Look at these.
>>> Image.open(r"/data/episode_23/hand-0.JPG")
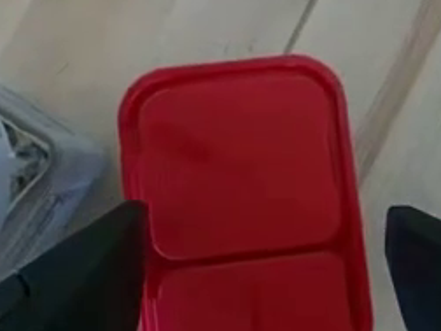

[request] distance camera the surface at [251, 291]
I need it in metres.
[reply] Approximately 0.114 metres
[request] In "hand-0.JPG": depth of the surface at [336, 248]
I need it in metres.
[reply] Approximately 0.115 metres
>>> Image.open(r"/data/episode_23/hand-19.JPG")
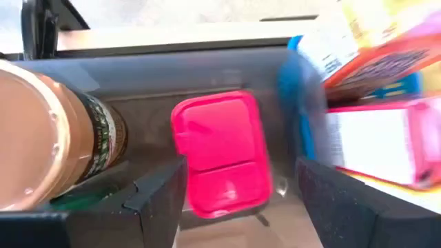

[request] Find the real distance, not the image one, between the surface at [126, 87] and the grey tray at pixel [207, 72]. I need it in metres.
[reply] Approximately 0.071 metres
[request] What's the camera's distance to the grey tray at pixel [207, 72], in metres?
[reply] Approximately 0.202 metres
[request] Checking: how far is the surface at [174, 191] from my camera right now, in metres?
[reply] Approximately 0.086 metres
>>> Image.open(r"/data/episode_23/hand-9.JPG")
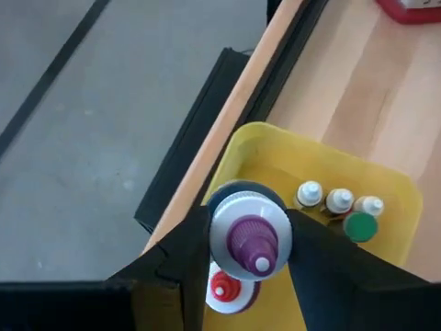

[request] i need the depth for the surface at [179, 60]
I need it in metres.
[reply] Approximately 1.302 metres
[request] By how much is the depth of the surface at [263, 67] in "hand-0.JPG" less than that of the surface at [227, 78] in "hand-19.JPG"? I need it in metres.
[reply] 0.090 metres
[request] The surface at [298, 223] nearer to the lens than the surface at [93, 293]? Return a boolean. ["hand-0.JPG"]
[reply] False
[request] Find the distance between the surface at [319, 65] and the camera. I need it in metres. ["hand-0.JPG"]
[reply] Approximately 0.116 metres
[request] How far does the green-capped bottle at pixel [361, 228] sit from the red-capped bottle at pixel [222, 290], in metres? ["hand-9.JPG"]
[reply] Approximately 0.099 metres
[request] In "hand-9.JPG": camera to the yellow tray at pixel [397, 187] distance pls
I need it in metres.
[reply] Approximately 0.191 metres
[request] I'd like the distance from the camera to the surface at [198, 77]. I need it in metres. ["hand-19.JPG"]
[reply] Approximately 0.201 metres
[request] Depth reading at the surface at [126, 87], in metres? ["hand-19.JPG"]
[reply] Approximately 0.191 metres
